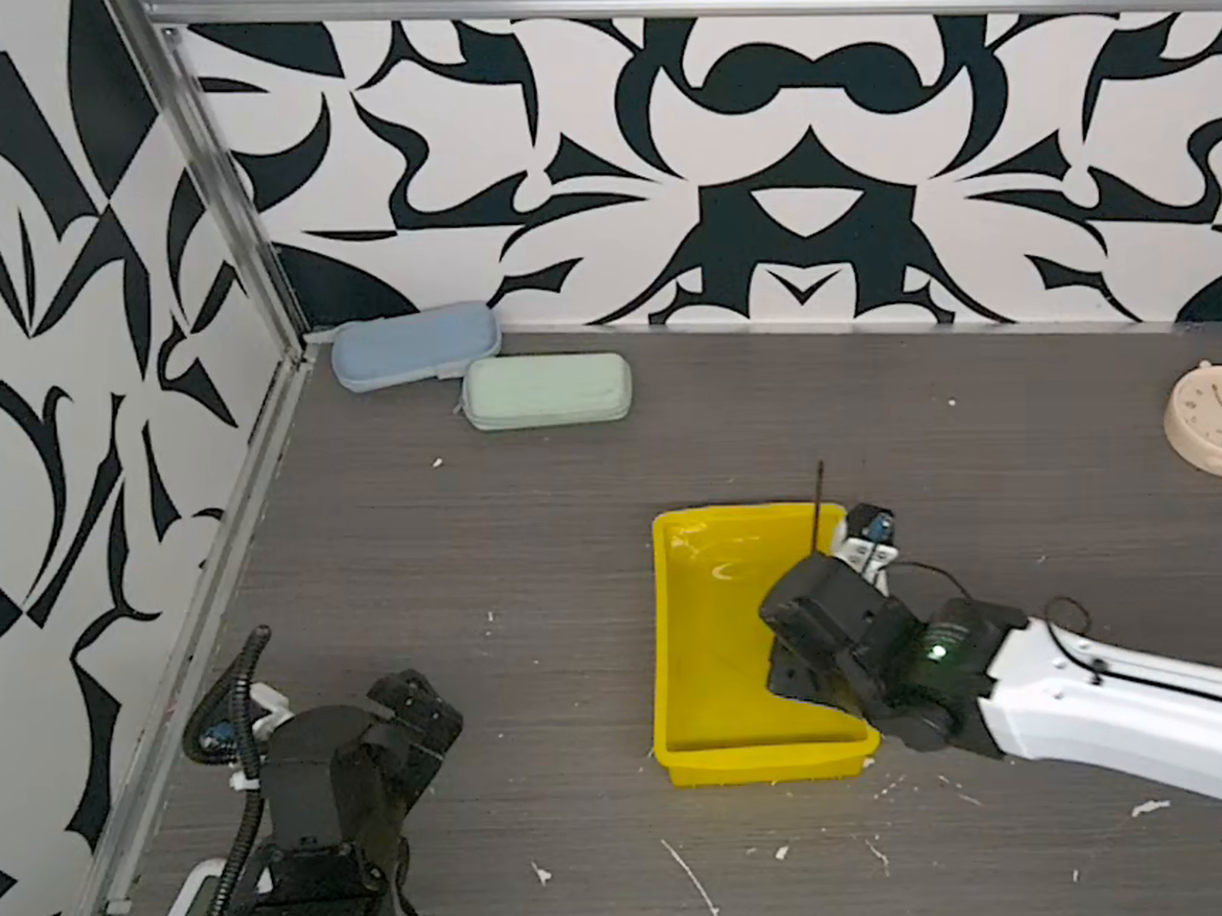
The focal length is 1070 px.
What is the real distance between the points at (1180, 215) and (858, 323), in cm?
37.4
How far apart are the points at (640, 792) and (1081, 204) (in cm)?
75.8
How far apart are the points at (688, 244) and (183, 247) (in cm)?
51.1
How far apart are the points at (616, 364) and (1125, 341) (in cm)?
60.0
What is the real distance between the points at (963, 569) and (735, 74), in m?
0.527
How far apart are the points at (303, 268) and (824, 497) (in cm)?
68.1
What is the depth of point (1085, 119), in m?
1.082
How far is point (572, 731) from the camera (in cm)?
93.3
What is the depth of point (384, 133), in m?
1.083
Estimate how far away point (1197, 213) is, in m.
1.157
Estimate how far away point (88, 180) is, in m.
0.910
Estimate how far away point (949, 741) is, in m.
0.596
